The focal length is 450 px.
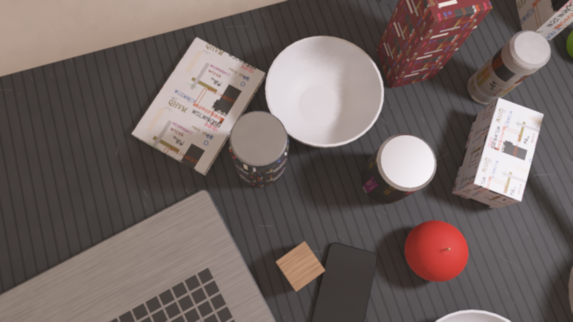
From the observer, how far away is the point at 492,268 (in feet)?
2.060

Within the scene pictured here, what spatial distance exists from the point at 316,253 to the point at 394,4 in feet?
1.375

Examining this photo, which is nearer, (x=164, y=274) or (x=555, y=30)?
(x=164, y=274)

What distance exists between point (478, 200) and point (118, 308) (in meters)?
0.516

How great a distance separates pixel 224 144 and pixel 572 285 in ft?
1.729

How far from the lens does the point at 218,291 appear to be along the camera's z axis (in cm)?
59.6

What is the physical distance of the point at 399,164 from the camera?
54.6 cm

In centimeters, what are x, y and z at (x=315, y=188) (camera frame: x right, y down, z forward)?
(4.2, 4.0, 64.7)

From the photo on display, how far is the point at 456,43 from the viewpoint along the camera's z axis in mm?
585

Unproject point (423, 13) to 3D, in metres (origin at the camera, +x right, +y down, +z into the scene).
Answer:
(0.160, -0.174, 0.523)

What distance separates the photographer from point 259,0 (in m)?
1.413

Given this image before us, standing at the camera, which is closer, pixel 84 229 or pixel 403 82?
pixel 84 229

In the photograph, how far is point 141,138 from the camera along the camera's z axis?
0.643m

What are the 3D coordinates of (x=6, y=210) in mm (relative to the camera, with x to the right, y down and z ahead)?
(-393, 69, 625)

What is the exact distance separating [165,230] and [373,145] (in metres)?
0.324

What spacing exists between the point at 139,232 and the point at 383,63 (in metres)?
0.438

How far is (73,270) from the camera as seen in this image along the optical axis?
597 mm

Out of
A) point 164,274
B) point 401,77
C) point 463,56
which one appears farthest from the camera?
point 463,56

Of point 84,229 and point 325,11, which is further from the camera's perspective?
point 325,11

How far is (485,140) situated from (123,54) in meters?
0.543

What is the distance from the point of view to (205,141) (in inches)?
25.39

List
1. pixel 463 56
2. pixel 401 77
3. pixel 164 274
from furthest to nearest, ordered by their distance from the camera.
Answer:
pixel 463 56, pixel 401 77, pixel 164 274

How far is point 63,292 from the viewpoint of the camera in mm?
590
